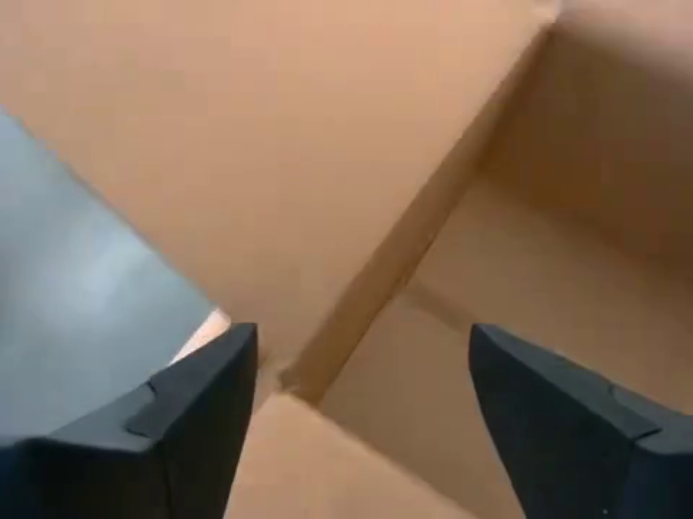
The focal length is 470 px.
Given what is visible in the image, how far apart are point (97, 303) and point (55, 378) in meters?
0.193

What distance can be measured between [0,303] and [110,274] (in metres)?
0.258

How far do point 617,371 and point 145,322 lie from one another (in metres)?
1.022

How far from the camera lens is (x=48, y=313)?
107.4 cm

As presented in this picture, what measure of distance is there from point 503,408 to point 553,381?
1.8 centimetres

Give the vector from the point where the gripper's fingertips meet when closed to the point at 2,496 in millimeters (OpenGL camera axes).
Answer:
(-32, 2, 76)

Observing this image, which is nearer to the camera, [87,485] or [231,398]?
[87,485]

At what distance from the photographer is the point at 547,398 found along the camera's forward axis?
77 mm

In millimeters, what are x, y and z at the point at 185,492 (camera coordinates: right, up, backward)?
(-21, -31, -60)

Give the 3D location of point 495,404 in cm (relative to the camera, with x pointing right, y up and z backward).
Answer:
(3.0, -2.9, -9.4)

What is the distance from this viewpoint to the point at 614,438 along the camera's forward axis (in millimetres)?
63

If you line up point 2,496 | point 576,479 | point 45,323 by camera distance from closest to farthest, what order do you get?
point 2,496, point 576,479, point 45,323

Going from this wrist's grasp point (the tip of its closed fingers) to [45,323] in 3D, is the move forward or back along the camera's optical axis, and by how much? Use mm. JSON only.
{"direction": "forward", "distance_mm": 948}

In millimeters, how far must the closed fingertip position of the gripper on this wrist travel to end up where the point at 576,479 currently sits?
51

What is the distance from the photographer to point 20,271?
44.44 inches

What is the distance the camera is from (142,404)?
2.55 inches

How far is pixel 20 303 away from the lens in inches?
42.66

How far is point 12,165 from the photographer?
4.273 feet

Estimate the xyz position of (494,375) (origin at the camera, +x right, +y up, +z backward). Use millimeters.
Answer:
(29, -23, -94)

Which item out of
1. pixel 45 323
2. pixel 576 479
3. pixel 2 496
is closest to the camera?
pixel 2 496

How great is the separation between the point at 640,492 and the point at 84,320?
121.0 centimetres

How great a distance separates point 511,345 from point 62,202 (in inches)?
56.11

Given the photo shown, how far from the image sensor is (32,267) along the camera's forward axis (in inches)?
44.73

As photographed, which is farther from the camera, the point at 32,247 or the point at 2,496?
the point at 32,247

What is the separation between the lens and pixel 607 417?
65 millimetres

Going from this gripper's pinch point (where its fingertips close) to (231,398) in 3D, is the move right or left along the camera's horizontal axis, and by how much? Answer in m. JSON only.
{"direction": "left", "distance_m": 0.026}
